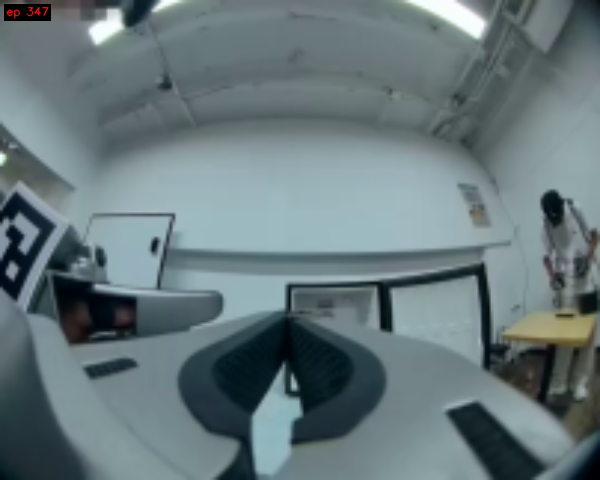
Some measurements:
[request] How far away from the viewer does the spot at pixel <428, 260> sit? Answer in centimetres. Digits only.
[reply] 136
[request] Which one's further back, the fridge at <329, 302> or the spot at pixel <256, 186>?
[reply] spot at pixel <256, 186>
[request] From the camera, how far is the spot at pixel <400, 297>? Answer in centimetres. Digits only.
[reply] 63
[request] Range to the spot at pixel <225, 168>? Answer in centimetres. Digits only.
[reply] 144
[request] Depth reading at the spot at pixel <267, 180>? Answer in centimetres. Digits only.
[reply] 140
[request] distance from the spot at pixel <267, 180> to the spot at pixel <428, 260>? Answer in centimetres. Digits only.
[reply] 159
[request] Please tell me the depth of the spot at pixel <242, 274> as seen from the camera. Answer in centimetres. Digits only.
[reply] 130
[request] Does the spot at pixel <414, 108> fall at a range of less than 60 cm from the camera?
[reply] Nope
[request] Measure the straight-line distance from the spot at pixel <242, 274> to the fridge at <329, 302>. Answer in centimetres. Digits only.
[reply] 74
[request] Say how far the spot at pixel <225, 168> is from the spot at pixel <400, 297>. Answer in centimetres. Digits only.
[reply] 164
